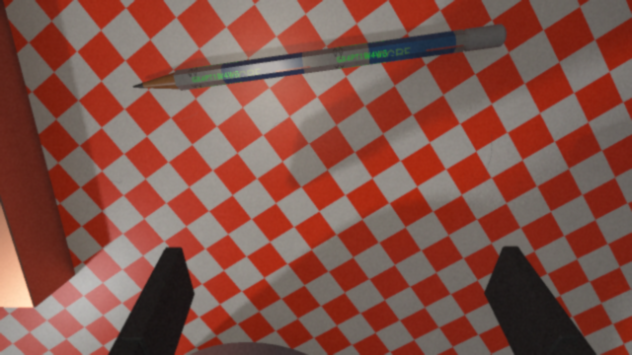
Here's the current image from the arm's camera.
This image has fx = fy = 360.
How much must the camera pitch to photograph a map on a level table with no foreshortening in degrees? about 18°
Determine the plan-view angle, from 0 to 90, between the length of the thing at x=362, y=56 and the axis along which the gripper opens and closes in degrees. about 8°
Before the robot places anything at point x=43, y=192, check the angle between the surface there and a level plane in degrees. about 90°
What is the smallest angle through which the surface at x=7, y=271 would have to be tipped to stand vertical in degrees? about 90°
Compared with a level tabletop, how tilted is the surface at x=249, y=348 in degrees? about 82°
